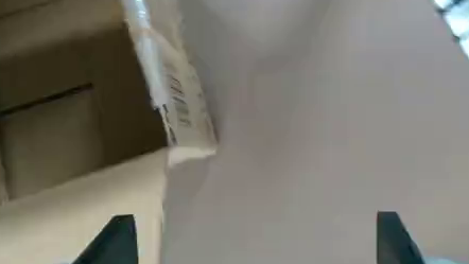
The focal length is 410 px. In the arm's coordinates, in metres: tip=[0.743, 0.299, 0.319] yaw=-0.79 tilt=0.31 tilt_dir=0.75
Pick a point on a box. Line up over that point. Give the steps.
Box: pixel (72, 101)
Going straight down, the gripper lands at: (273, 175)
Error right in the image ≈ -0.222 m
Error up in the image ≈ 0.081 m
Image right, in the arm's axes = (cos(yaw), sin(yaw)) = (cos(-0.79), sin(-0.79)) = (0.704, -0.710)
Image up, in the arm's axes = (-sin(yaw), cos(yaw)) = (0.710, 0.704)
Move = error right * image right + error up * image up = -0.222 * (0.704, -0.710) + 0.081 * (0.710, 0.704) = (-0.099, 0.215) m
Goal = tip + move = (0.743, 0.299) + (-0.099, 0.215) = (0.644, 0.514) m
Length of the move = sqrt((-0.099)^2 + 0.215^2) = 0.237 m
Lined up to begin with (within 0.02 m)? 0.237 >= 0.02, so no
